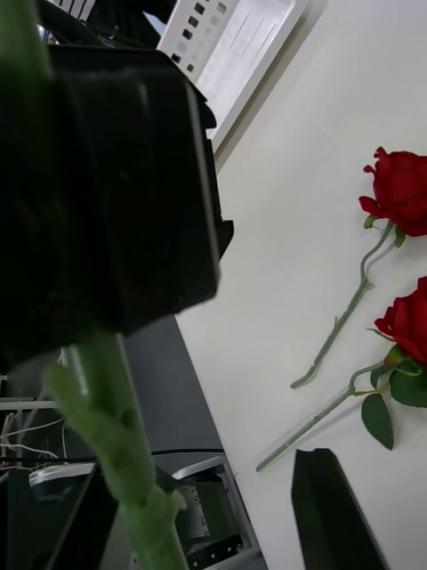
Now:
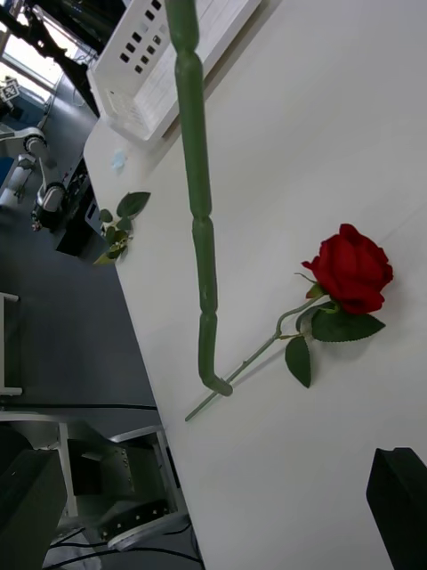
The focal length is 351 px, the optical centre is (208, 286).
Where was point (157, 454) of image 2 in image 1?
[224, 483]
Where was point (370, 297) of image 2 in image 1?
out of view
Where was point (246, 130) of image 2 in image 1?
[295, 160]
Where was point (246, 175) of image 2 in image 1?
[299, 209]
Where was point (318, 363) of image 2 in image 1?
[401, 424]
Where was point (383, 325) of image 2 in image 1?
out of view
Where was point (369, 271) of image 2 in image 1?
out of view
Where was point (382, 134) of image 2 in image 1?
out of view
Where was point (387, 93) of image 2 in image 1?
out of view
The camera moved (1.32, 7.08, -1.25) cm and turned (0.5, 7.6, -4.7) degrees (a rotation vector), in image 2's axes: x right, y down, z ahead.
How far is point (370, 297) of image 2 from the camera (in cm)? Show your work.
Match in image 1: out of view, so can't triangulate
Depth by eye: about 31.4 cm
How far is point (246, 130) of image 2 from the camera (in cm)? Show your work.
Match in image 1: (295, 160)
Lens distortion: small
Corrected for the turn = (295, 160) rotated by (-0.5, -7.6, 4.7) degrees = (256, 172)
Parallax in y = 172 - 130 = 42 px
Pixels from centre = 172 - 286 = -114 px
Depth = (focal length * move down - pixels from centre * move ahead) / parallax = (351 * 7.08 - (-114) * (-1.25)) / 42 = (2485.08 - 142.5) / 42 = 2342.58 / 42 = 55.8 cm
